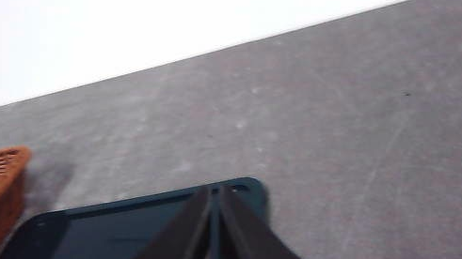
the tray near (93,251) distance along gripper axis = 20.8 cm
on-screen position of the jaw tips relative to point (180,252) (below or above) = above
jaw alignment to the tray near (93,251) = left 11.0 cm and down 20.4 cm
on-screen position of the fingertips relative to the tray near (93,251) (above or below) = above
